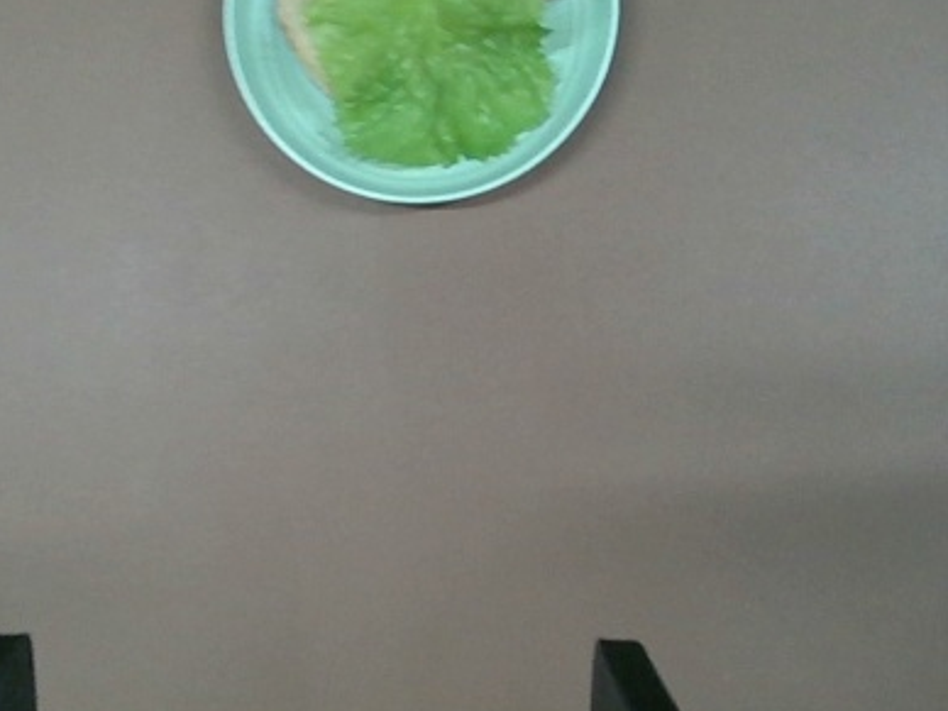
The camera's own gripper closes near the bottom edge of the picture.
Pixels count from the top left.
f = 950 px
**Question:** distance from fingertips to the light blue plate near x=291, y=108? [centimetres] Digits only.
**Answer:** 37.7

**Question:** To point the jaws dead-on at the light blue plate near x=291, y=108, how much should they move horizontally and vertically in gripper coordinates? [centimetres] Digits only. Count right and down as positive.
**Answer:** [-3.2, -15.2]

